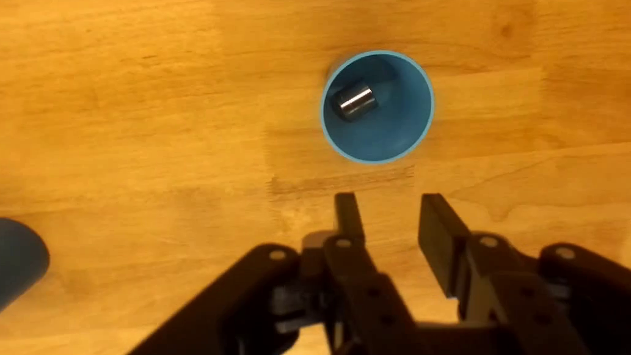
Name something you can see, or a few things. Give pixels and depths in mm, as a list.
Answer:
- blue cup (400, 120): 345 mm
- table (136, 135): 385 mm
- shiny cylinder (357, 102): 362 mm

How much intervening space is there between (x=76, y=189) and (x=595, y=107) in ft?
1.533

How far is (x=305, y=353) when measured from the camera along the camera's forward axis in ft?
1.639

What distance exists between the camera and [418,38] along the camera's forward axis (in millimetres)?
365

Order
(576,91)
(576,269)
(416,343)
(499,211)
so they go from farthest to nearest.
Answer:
1. (499,211)
2. (576,91)
3. (576,269)
4. (416,343)

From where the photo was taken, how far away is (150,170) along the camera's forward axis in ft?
1.308

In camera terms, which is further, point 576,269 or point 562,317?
point 576,269

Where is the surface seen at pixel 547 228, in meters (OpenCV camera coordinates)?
(0.229, 0.051, 0.444)

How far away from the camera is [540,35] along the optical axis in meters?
0.369

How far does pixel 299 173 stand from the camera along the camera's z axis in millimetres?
406

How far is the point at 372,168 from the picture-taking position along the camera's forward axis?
0.408 meters

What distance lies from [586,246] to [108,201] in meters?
0.467

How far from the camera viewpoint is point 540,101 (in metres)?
0.392

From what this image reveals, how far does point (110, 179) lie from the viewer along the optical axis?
400 millimetres

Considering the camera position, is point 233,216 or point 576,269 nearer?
point 576,269

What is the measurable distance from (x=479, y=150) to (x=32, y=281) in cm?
42.7

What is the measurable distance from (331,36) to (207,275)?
25.7 cm

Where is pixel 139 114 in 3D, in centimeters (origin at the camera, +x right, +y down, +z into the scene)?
(-14.8, -5.3, 37.7)
